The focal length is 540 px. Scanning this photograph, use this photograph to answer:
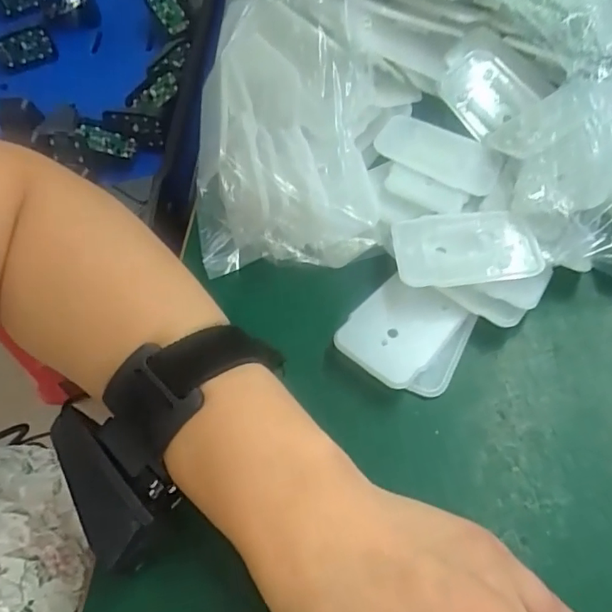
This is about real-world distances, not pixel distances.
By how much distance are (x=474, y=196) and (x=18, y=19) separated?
678 millimetres

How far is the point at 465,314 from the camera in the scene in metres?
0.27

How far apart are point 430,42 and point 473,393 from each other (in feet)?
0.67

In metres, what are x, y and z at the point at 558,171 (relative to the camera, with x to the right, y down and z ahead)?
(0.125, -0.066, 0.268)

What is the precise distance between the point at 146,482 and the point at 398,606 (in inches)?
4.23

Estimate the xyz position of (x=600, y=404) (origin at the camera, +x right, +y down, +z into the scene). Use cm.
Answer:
(13.5, 4.5, 24.7)

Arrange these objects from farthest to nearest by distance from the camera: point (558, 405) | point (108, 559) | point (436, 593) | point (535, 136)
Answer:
point (535, 136)
point (558, 405)
point (108, 559)
point (436, 593)

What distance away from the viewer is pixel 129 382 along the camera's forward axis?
8.11 inches

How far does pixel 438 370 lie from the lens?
25.6 centimetres

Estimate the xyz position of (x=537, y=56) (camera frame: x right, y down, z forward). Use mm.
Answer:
(137, -147, 320)

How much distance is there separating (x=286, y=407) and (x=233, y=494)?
36 mm

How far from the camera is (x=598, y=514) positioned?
226 millimetres

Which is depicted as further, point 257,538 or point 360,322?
point 360,322

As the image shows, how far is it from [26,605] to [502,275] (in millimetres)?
295

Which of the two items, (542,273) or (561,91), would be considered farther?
(561,91)

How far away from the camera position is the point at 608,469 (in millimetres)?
233

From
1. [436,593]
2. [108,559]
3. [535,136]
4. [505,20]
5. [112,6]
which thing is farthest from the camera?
[112,6]

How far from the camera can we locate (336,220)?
0.28 meters

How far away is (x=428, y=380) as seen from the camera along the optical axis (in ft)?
0.83

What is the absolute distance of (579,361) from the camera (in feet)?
0.85

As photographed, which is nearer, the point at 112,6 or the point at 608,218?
the point at 608,218

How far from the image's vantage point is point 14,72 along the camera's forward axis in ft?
2.14

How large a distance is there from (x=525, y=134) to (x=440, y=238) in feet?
0.27
